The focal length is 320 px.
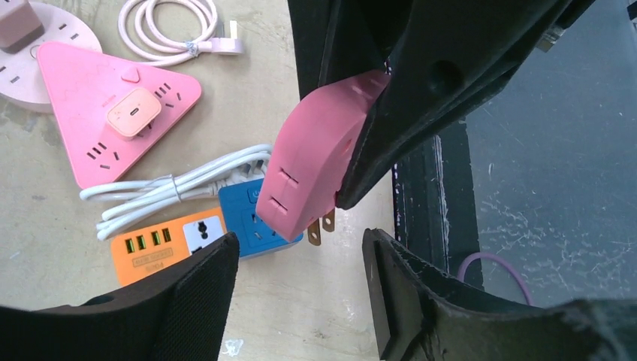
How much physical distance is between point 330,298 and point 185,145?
23.0 centimetres

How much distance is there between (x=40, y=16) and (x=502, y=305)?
0.43m

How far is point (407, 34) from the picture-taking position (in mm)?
67

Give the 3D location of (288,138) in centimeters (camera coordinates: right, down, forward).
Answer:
(-1.0, -1.3, 9.1)

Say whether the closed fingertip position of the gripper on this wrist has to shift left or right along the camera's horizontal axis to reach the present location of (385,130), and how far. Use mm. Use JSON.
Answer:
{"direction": "right", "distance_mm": 25}

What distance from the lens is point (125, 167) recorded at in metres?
0.30

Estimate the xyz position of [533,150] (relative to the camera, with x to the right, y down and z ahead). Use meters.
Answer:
(0.307, -0.047, 0.468)

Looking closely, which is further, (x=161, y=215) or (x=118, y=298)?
(x=161, y=215)

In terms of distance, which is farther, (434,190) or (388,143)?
(434,190)

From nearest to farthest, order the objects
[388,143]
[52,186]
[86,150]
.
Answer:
[388,143], [86,150], [52,186]

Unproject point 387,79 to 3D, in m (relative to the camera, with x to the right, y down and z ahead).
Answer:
(0.022, -0.036, 0.111)

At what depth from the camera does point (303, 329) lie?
1.099 ft

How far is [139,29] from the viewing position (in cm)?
36.6

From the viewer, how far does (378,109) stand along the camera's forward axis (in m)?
0.09

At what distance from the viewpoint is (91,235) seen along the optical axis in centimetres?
30.7

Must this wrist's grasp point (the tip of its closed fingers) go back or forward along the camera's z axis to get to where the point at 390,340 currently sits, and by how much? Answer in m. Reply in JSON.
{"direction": "back", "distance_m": 0.031}

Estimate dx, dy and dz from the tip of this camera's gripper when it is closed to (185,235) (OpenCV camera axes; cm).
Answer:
(-12.1, 2.5, 15.2)

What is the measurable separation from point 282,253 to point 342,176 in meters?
0.25

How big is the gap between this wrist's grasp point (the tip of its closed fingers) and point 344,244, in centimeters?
22.8

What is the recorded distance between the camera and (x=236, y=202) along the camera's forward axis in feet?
0.86

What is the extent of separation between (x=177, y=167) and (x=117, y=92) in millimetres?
89

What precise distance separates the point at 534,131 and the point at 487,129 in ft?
0.28

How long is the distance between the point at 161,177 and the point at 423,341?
0.32 metres

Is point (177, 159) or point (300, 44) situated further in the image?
point (177, 159)

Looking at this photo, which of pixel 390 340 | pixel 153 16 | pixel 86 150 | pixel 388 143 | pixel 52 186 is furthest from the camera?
pixel 153 16

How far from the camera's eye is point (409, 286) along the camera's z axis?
0.309 ft

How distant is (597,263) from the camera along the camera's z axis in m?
0.45
